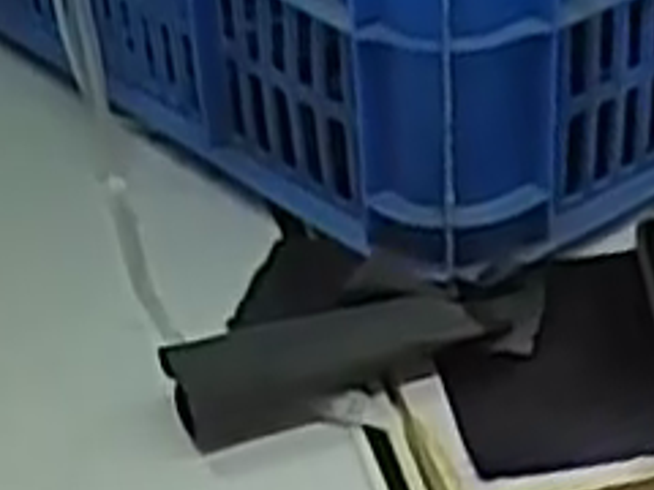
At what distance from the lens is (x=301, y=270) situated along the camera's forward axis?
2.017 feet

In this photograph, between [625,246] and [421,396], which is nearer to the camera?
[421,396]

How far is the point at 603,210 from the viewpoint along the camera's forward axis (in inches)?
25.05

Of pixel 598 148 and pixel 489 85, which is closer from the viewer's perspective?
pixel 489 85

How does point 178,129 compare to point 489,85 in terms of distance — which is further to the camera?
point 178,129

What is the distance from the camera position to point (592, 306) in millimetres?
602

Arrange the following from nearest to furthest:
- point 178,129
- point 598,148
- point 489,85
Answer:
point 489,85
point 598,148
point 178,129

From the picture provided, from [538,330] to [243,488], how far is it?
11.8 cm

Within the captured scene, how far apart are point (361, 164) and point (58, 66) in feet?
0.684

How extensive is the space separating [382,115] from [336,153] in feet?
0.140

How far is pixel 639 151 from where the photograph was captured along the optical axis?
64.1 centimetres

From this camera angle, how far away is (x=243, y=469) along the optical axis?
0.555 m

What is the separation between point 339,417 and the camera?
1.858 feet

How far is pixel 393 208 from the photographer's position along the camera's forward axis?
0.596 meters

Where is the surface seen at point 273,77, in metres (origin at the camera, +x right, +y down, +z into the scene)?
(-0.020, -0.062, 0.624)

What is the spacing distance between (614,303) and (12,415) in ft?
0.713

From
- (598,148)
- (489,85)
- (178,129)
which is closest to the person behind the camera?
(489,85)

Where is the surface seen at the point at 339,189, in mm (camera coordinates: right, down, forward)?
(5, -21, 630)

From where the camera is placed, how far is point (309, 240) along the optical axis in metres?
0.628

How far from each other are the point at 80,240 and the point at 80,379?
77mm

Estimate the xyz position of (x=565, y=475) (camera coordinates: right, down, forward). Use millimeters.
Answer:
(77, 74, 532)

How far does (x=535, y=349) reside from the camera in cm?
57.5

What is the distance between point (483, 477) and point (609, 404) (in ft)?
0.176
